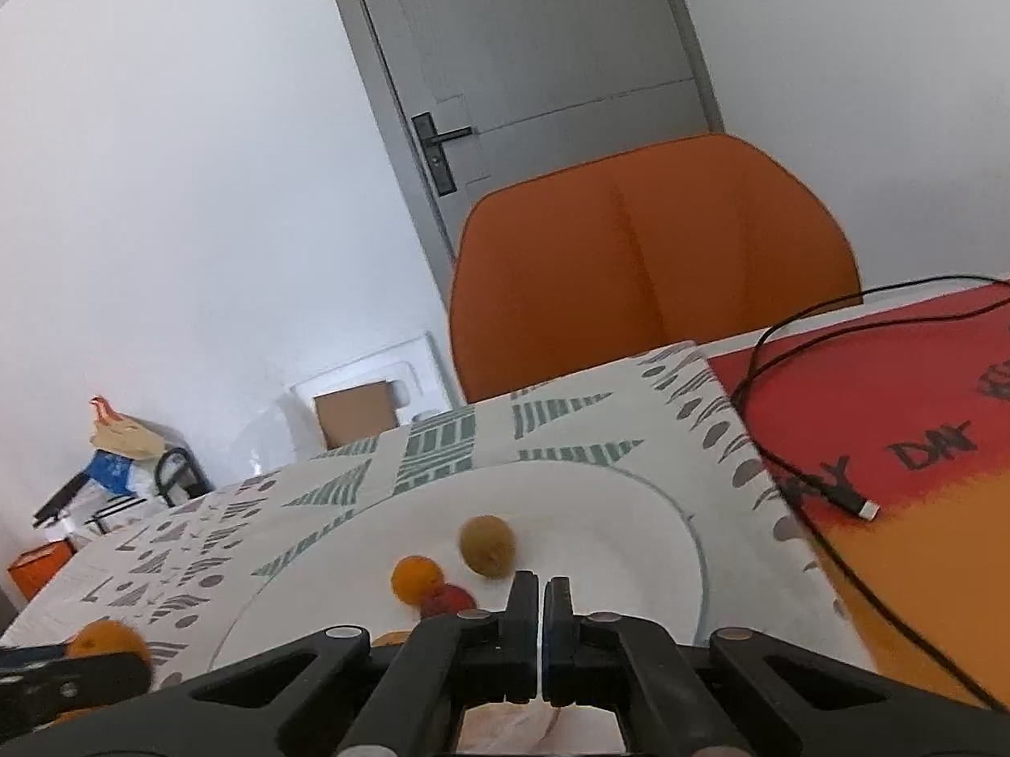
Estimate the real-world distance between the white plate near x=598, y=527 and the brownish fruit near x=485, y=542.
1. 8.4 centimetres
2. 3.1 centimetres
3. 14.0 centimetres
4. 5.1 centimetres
4
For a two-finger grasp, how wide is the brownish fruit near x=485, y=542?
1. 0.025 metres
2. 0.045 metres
1
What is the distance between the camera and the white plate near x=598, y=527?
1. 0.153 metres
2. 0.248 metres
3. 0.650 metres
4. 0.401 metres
2
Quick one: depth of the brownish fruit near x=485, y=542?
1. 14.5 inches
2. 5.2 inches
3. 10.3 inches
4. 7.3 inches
3
